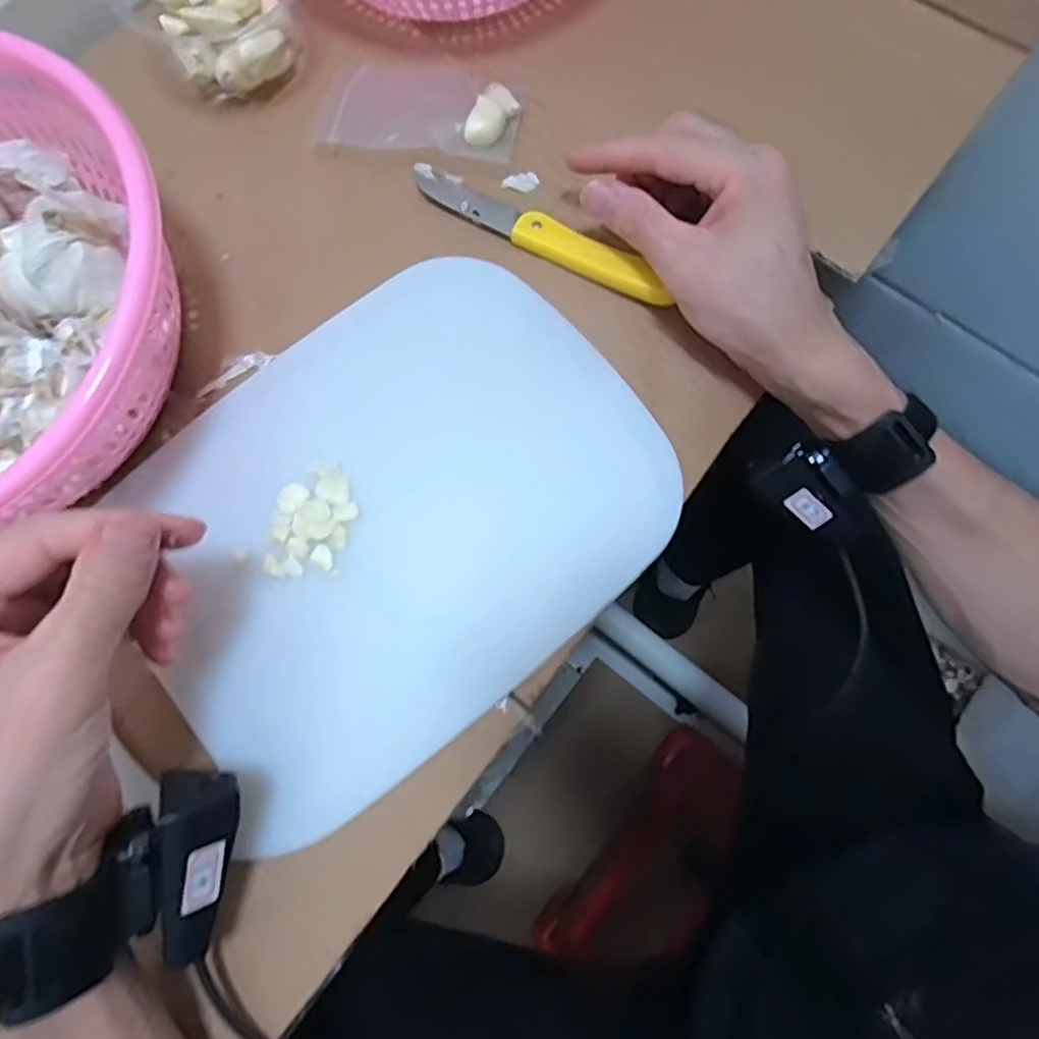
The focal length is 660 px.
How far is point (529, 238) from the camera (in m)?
0.365
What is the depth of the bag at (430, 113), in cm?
40.1
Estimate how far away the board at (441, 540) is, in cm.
33.7
